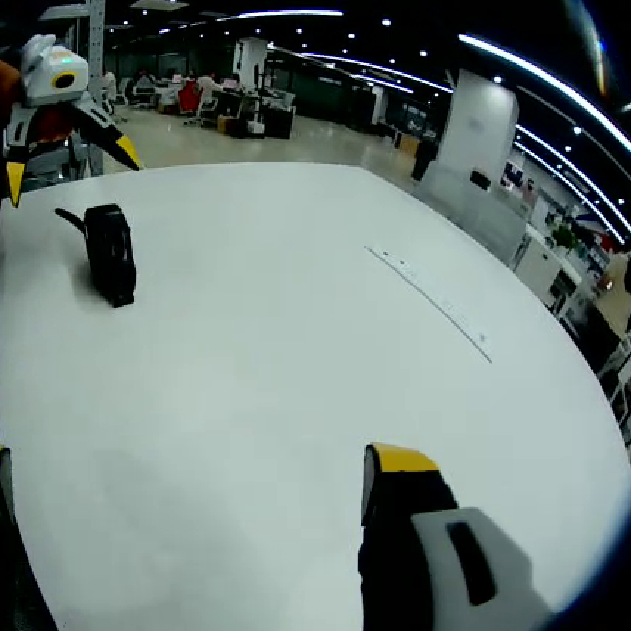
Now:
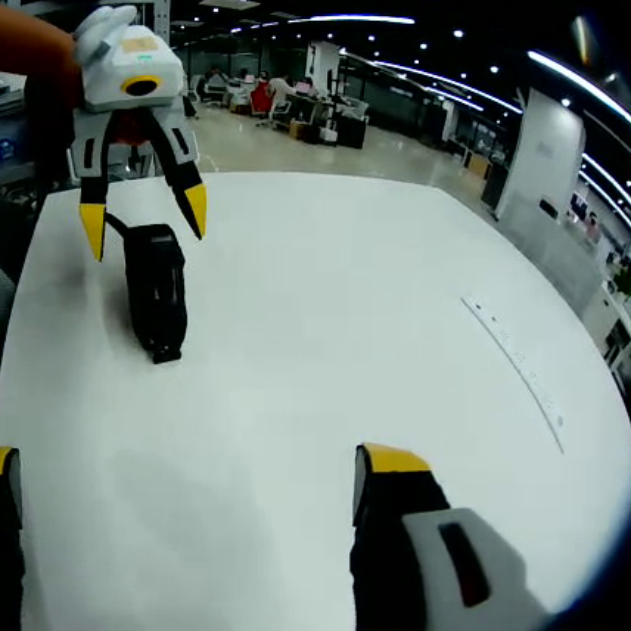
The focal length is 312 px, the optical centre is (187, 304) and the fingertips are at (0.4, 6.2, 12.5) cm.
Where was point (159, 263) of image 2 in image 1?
[113, 230]
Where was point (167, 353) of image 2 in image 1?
[123, 299]
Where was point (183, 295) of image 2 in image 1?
[131, 255]
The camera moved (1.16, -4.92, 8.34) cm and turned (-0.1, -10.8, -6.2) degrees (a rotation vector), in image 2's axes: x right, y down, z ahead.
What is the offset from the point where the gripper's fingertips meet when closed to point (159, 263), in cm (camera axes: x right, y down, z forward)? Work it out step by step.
In image 1: (113, 230)
Lens distortion: too large to triangulate
Depth by eye ≈ 22.9 cm
Right of the camera = (x - centre x) * depth / focal length = (159 - 187) * 22.9 / 312 = -2.1 cm
Down from the camera = (y - centre y) * depth / focal length = (263 - 304) * 22.9 / 312 = -3.0 cm
Offset = (right, down, depth) - fingertips = (-2.1, -3.0, 22.9) - (0.4, 6.2, 12.5) = (-2.5, -9.2, 10.4) cm
Would the fingertips close on that exact spot? no
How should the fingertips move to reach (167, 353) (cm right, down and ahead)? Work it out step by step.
In image 1: (123, 299)
Lens distortion: small
Without the rotation = (123, 299) rotated by (0.1, 10.8, 6.2) degrees = (183, 295)
Disparity in y = 295 - 353 = -58 px
Pixels from centre = 295 - 304 = -9 px
Depth = (focal length * move down - pixels from centre * move ahead) / disparity = (312 * (-4.92) - (-9) * 8.34) / (-58) = (-1535.04 - (-75.06)) / (-58) = -1459.98 / (-58) = 25.2 cm
Right of the camera = (x - centre x) * depth / focal length = (167 - 187) * 25.2 / 312 = -1.6 cm
Down from the camera = (y - centre y) * depth / focal length = (353 - 304) * 25.2 / 312 = 4.0 cm
Offset = (right, down, depth) - fingertips = (-1.6, 4.0, 25.2) - (0.4, 6.2, 12.5) = (-2.0, -2.2, 12.7) cm
Would the fingertips close on that exact spot? no
